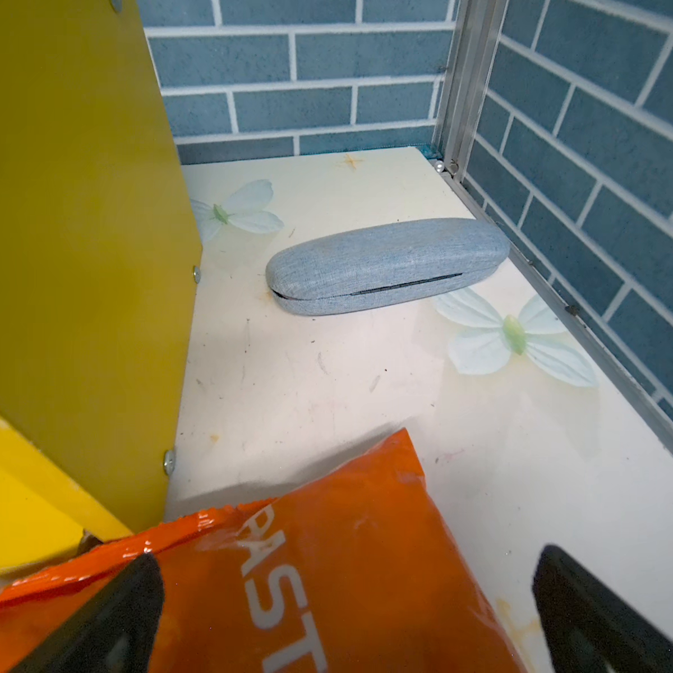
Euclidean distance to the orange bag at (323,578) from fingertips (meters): 0.024
